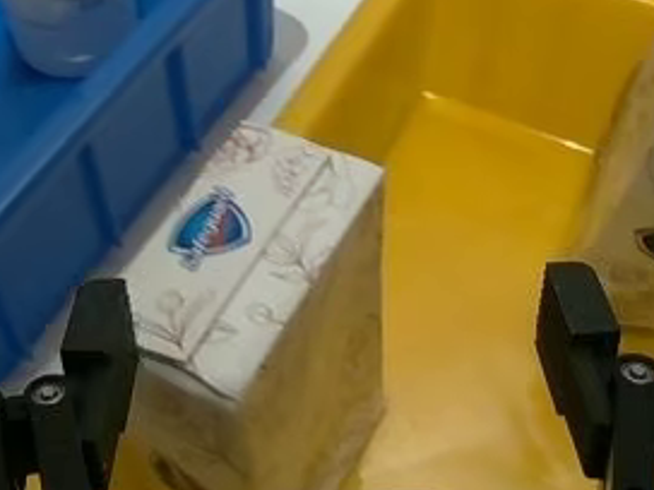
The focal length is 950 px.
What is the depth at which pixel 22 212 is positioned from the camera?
0.234 meters

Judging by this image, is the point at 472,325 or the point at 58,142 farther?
the point at 472,325

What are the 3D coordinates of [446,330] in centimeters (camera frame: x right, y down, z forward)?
(3.6, 2.6, 28.9)

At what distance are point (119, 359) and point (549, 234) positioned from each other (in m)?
0.183

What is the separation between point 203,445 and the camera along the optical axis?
180mm

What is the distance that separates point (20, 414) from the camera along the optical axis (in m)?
0.157

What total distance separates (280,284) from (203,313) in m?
0.015

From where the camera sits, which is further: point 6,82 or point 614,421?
point 6,82

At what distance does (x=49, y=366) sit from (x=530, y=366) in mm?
143

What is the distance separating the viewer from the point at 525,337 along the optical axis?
28.8 centimetres

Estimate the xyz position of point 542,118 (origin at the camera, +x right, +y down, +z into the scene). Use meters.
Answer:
(0.075, -0.044, 0.329)

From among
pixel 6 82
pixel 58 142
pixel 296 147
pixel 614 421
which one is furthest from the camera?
pixel 6 82

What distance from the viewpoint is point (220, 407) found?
0.536ft

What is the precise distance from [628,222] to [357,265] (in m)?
0.087

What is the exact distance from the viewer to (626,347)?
28.3cm

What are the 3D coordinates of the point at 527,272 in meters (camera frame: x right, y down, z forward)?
(0.063, 0.008, 0.301)

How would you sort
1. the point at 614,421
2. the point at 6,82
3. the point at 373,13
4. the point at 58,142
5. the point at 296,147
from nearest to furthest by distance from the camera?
the point at 614,421 < the point at 296,147 < the point at 58,142 < the point at 373,13 < the point at 6,82

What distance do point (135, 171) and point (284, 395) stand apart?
137mm

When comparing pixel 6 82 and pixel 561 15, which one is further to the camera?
pixel 6 82

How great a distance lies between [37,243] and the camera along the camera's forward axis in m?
0.260

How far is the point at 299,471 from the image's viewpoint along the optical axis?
8.52 inches

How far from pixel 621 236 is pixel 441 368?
0.066 metres

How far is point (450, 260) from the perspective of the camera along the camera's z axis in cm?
30.4
